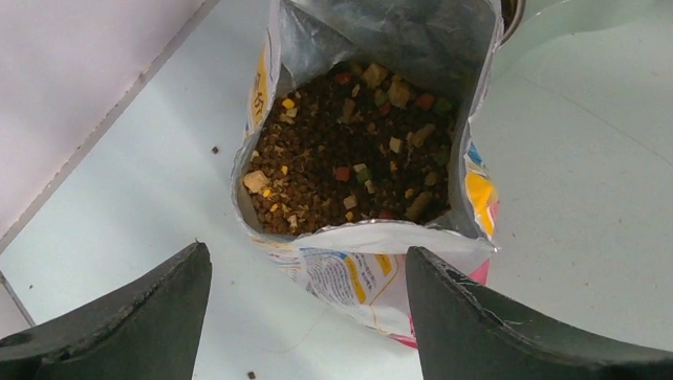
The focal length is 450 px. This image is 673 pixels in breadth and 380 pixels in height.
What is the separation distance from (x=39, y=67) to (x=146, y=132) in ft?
0.48

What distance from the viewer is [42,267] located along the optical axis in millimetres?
609

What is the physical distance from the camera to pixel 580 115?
1.607ft

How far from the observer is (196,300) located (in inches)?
5.23

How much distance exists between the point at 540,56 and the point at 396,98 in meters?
0.20

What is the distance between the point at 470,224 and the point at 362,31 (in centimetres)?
16.5

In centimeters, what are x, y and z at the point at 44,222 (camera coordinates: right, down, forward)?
(-42.2, 4.7, 62.1)

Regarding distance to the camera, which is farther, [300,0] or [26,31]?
[26,31]

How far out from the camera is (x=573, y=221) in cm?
47.4

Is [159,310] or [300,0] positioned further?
[300,0]

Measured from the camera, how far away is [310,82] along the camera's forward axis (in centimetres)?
41.2

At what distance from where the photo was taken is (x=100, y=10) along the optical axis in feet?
1.72

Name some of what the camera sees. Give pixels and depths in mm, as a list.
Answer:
- pet food (346, 158): 442 mm

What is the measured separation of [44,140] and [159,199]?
0.600 ft

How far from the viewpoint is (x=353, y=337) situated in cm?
50.1

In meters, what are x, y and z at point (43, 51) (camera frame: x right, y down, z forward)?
(-0.343, -0.162, 0.507)

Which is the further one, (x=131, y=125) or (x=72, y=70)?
(x=131, y=125)

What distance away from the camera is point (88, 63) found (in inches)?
22.08
